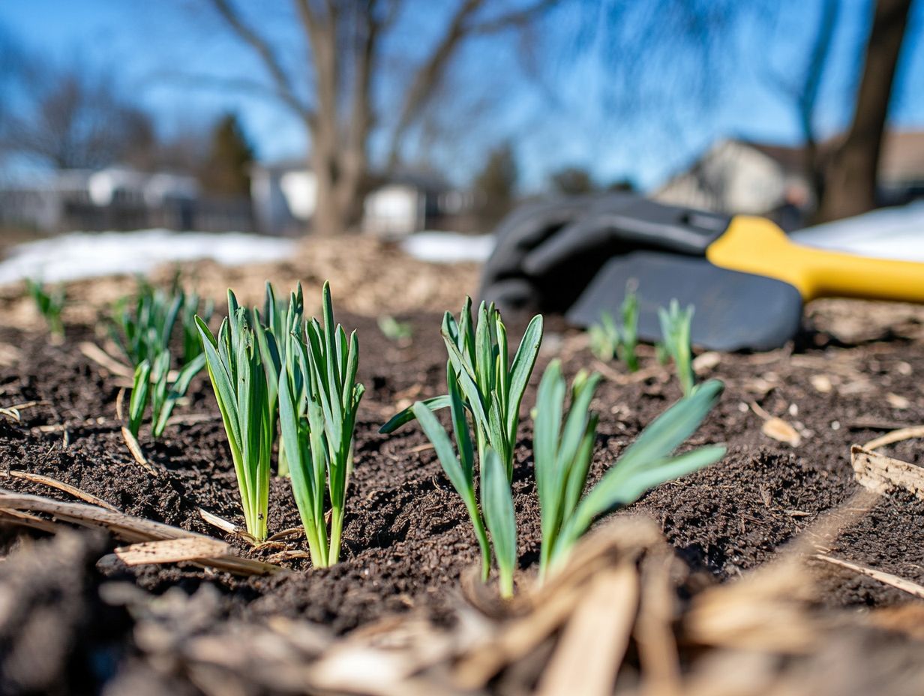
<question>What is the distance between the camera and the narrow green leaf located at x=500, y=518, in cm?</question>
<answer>~24.8 cm</answer>
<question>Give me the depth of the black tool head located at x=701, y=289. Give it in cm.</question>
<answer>~62.1 cm</answer>
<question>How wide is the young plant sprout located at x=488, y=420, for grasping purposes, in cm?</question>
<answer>~4.7 cm</answer>
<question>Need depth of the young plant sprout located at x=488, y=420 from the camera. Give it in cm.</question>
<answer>~29.0 cm</answer>
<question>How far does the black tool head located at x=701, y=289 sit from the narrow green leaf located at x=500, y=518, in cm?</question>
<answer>~41.7 cm</answer>
